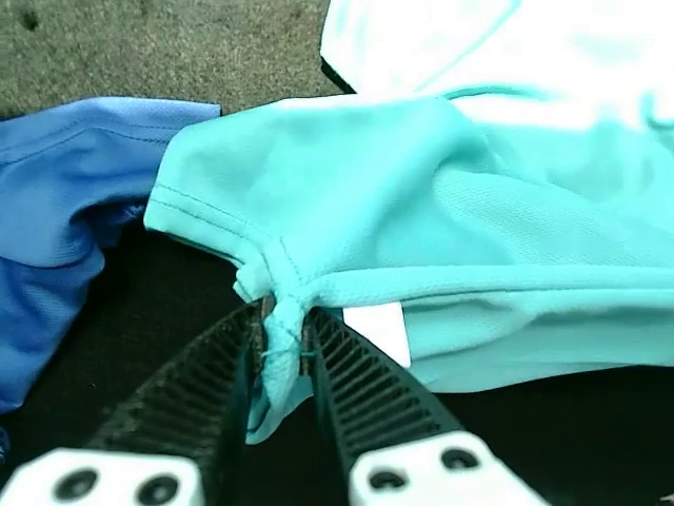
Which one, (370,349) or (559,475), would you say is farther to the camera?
(559,475)

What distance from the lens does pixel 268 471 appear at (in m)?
0.247

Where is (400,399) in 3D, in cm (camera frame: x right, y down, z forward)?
(1.3, 3.0, 9.5)

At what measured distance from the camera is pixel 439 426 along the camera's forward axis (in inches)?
3.46

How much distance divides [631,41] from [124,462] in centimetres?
26.2

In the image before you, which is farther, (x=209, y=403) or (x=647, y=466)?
(x=647, y=466)

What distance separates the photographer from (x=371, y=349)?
0.112 meters

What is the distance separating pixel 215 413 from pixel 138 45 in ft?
0.736

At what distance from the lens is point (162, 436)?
0.272 feet

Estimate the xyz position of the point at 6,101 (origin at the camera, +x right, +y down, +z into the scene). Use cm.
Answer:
(-17.5, -7.8, 25.2)

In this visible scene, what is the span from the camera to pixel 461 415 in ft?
0.783

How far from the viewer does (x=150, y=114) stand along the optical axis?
212 mm

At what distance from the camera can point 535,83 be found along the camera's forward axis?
8.78 inches

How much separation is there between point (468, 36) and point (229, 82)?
12.1 cm

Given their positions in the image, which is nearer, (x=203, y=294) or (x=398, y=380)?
(x=398, y=380)

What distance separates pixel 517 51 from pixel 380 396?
0.195m

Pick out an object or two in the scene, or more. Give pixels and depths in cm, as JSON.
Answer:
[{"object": "blue shirt", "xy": [63, 179], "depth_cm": 20.5}]

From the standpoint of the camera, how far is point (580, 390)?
0.235 m
